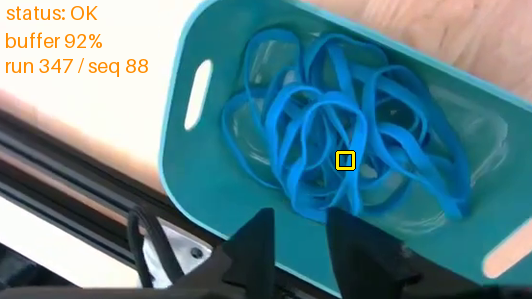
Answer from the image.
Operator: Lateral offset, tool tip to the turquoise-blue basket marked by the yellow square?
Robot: right by 0.026 m
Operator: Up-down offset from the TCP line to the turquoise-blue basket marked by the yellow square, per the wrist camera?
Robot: up by 0.009 m
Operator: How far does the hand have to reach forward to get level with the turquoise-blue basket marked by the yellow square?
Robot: 0.046 m
